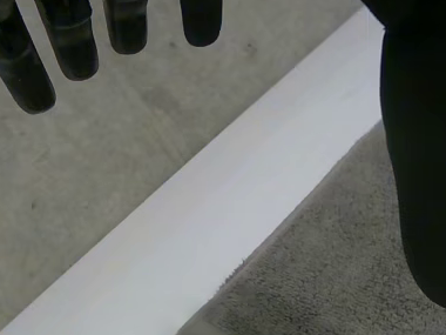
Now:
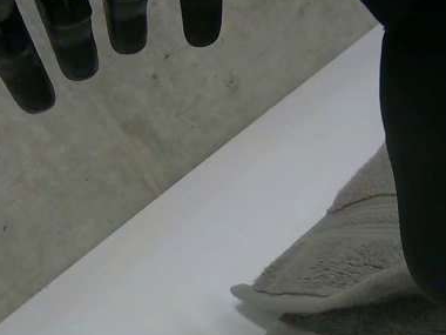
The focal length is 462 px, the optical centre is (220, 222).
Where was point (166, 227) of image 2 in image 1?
[195, 197]
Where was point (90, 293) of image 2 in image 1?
[126, 265]
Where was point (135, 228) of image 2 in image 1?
[162, 200]
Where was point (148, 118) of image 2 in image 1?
[168, 87]
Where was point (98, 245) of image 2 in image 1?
[125, 218]
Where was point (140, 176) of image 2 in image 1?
[163, 147]
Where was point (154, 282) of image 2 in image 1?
[192, 251]
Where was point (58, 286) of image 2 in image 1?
[89, 260]
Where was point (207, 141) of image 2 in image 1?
[227, 108]
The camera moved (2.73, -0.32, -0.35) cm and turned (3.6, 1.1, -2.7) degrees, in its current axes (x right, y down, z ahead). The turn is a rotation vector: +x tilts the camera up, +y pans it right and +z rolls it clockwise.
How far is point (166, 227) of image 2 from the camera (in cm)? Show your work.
Match in image 1: (195, 197)
Lens distortion: small
With the camera's turn undone = (195, 197) rotated by (-3.6, -1.1, 2.7) degrees = (187, 225)
Shift in x = 187 - 166 = 21 px
Pixels from centre = 187 - 220 = -33 px
Depth = (focal length * move right - pixels from centre * move ahead) / shift = (462 * 2.73 - (-33) * (-0.35)) / 21 = (1261.26 - 11.55) / 21 = 1249.71 / 21 = 59.5 cm
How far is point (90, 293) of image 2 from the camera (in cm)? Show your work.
Match in image 1: (126, 265)
Lens distortion: small
With the camera's turn undone = (126, 265) rotated by (-3.6, -1.1, 2.7) degrees = (113, 290)
Shift in x = 113 - 90 = 23 px
Pixels from centre = 113 - 220 = -107 px
Depth = (focal length * move right - pixels from centre * move ahead) / shift = (462 * 2.73 - (-107) * (-0.35)) / 23 = (1261.26 - 37.45) / 23 = 1223.81 / 23 = 53.2 cm
